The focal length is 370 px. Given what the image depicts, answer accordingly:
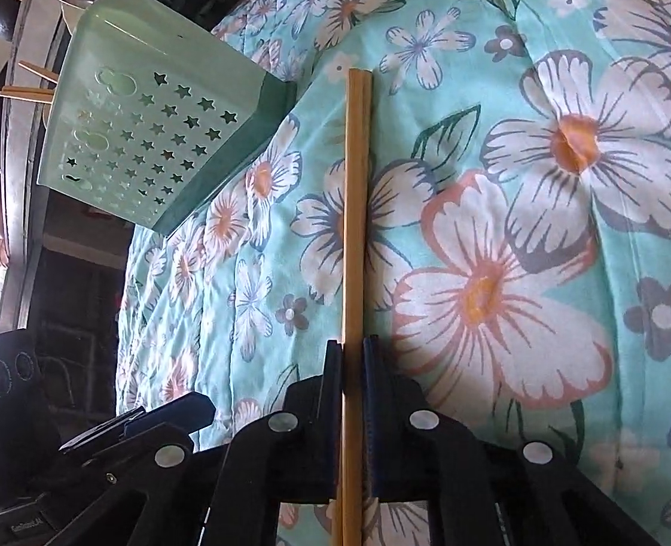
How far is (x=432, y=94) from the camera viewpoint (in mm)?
121

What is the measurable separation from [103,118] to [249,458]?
0.714 ft

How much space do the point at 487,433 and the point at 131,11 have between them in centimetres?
24.4

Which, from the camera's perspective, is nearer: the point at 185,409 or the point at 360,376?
the point at 360,376

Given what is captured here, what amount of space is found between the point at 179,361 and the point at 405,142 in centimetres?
21.2

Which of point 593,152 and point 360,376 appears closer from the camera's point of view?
point 593,152

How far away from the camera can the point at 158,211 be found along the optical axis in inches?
10.97

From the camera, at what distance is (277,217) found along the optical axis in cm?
17.3

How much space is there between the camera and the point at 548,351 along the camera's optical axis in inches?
2.95

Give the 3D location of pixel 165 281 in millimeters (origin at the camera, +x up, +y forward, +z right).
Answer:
(-8, 293, -147)

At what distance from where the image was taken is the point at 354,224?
0.430 feet

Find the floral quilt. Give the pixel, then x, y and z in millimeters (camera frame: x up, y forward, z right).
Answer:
(623,201), at (16, 66, 68)

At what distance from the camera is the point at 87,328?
1.29 metres

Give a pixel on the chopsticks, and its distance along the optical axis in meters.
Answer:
[355, 201], 0.133 meters

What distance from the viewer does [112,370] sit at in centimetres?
131.9

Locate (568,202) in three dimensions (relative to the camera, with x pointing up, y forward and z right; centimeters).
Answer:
(1.7, 7.8, 5.8)

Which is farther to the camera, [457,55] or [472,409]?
[457,55]

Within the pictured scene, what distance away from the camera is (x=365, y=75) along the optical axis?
0.467 ft
